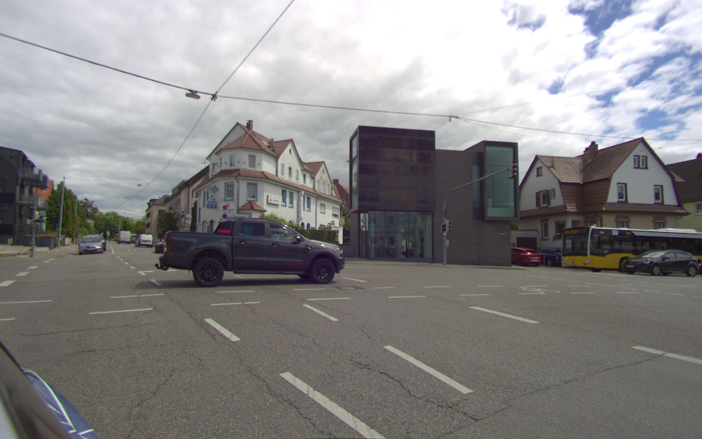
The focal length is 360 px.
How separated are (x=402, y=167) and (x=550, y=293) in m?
18.0

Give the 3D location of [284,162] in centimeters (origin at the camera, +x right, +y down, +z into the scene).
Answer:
(-698, -613, 4151)

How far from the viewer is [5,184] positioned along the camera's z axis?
3670 centimetres

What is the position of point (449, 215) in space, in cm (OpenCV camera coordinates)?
(815, -23, 2848)

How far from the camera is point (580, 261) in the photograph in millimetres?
23836

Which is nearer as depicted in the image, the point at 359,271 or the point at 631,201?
the point at 359,271

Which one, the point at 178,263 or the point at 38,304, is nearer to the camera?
the point at 38,304

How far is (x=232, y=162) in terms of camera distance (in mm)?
37075

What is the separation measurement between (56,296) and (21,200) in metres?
43.9

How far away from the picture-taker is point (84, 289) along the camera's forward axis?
8969mm

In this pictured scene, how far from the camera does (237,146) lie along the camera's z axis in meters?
37.3

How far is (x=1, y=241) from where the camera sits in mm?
35405

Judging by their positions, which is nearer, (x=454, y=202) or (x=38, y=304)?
(x=38, y=304)

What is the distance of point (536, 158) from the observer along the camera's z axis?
3616 centimetres

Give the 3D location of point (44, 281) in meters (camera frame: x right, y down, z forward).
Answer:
(-8.64, 1.77, 10.47)

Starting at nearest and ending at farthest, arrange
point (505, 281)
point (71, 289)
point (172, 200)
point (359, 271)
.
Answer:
point (71, 289), point (505, 281), point (359, 271), point (172, 200)

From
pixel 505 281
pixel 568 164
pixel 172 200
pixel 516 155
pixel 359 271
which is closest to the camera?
pixel 505 281

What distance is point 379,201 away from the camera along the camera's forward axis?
27.0 meters

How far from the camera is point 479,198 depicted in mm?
29156

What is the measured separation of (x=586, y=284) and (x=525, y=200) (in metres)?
26.1

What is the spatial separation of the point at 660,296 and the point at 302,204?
125ft

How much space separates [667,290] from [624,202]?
72.3 feet

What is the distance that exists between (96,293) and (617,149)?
3975 centimetres
